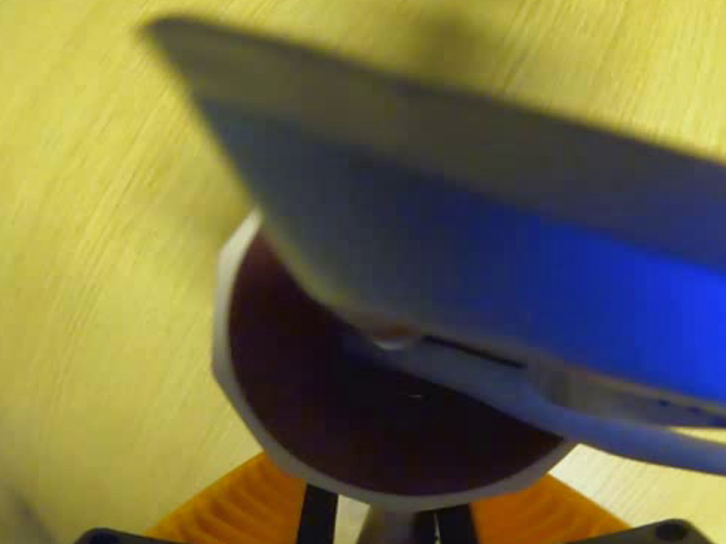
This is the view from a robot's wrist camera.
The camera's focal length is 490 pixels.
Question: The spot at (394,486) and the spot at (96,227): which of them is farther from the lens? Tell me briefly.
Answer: It's the spot at (96,227).

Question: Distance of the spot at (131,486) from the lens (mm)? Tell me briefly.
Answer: Depth: 213 millimetres.

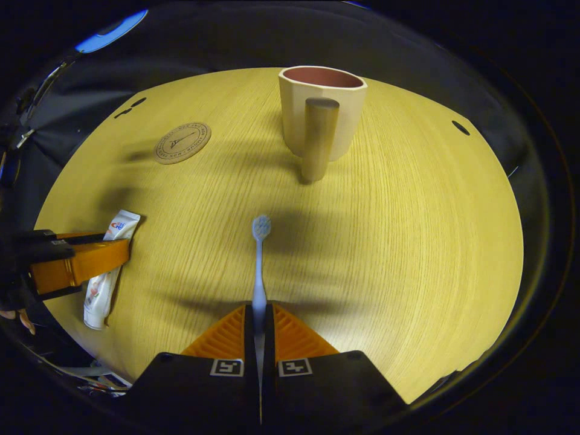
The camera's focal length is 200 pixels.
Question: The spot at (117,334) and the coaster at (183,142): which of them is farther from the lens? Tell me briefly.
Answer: It's the coaster at (183,142).

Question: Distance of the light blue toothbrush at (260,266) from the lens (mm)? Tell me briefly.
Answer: Depth: 153 millimetres.

